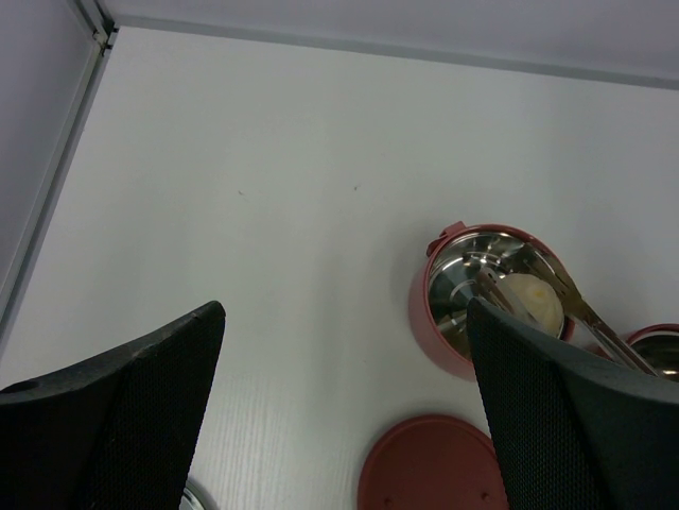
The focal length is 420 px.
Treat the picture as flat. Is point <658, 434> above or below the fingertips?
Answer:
below
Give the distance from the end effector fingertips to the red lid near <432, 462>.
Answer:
29.7 centimeters
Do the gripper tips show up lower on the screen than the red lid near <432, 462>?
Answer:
no
